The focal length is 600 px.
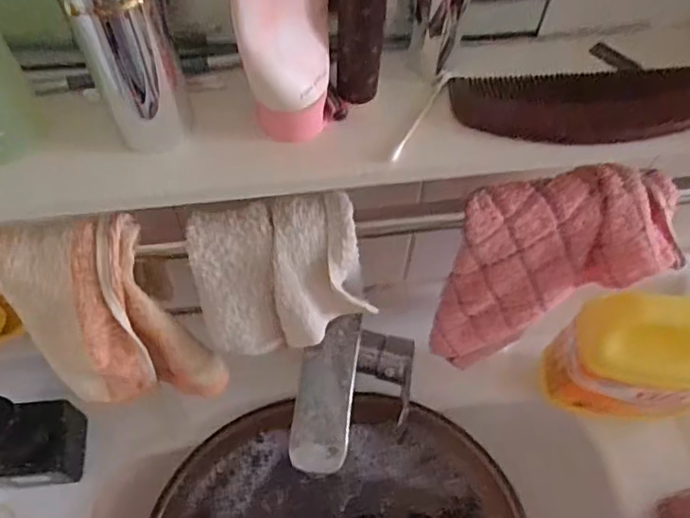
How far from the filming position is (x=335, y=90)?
0.319m

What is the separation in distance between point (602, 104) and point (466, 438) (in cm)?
36.6

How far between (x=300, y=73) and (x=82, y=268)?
0.174 metres

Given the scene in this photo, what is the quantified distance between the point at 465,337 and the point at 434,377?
6.91 inches

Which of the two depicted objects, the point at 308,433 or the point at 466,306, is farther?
the point at 466,306

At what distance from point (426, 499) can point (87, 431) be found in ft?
1.129

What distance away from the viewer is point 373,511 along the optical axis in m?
0.574

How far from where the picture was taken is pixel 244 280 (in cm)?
37.5

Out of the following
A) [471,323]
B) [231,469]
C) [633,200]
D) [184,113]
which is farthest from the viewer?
[231,469]

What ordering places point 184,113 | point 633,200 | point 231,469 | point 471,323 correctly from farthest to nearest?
point 231,469 → point 471,323 → point 633,200 → point 184,113

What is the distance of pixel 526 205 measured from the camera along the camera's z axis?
1.242 feet

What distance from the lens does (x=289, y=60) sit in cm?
26.9

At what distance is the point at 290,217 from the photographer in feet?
1.177

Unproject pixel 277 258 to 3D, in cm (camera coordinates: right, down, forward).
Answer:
(-4.1, 0.0, 36.2)

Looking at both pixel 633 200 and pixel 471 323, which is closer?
pixel 633 200

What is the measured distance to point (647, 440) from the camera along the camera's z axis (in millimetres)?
621

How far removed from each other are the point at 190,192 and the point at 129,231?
0.057 m

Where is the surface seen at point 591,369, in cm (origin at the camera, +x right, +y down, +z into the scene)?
(20.9, 9.3, 50.7)

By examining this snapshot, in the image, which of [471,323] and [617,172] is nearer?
[617,172]

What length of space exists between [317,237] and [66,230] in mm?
145

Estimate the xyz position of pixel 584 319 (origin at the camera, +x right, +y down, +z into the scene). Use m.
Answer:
(0.206, 0.052, 0.514)

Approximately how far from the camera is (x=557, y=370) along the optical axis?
58.5cm

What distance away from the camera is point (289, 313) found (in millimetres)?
394
